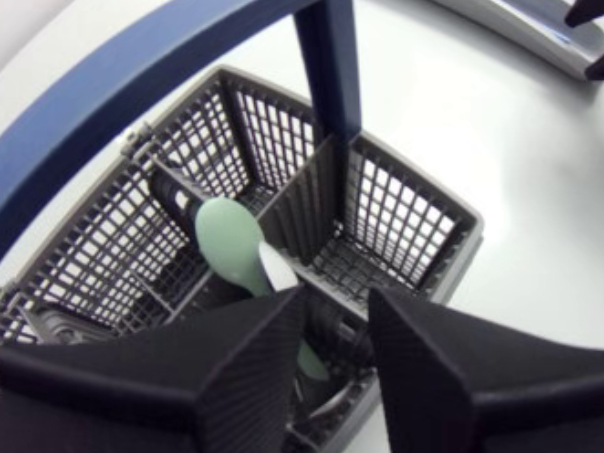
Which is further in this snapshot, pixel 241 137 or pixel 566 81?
pixel 566 81

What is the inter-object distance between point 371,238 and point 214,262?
0.116 m

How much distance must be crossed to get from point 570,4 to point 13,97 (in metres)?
0.618

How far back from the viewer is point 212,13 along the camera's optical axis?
0.077 meters

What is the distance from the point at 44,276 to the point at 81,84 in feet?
0.458

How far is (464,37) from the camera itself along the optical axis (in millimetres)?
351

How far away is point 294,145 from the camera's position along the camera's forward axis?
212 mm

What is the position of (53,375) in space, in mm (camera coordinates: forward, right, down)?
(43, -31, 19)

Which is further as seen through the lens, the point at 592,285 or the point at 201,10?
the point at 592,285

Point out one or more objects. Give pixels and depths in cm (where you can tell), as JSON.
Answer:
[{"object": "basket", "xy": [407, 212]}, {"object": "pale green utensil", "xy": [238, 236], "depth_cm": 14.8}]

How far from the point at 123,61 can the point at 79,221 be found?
129 mm

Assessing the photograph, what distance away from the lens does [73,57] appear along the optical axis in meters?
0.387

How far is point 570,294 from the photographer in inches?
9.78

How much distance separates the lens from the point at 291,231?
19.6 centimetres

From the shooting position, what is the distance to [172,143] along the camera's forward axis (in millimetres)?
197

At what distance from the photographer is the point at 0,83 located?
389mm

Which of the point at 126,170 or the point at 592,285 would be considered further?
the point at 592,285

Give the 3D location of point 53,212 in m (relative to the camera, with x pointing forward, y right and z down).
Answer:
(0.309, -0.213, -0.007)
